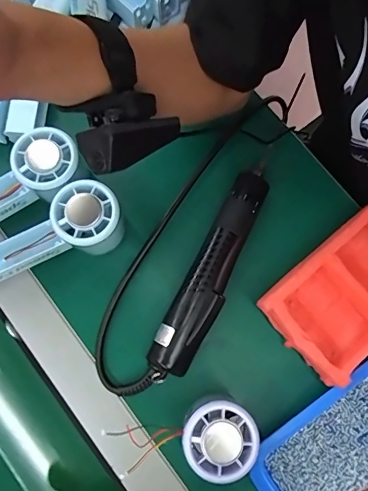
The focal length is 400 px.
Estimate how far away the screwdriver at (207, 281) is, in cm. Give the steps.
Opposite edges: (268, 153), (154, 375)
True size across the line of sight ≈ 23.0 cm
Size in pixels = sqrt((268 - 154)^2 + (375 - 153)^2) = 250 px
Distance from the camera = focal length * true size / size in pixels = 400 * 23.0 / 250 = 36.8 cm
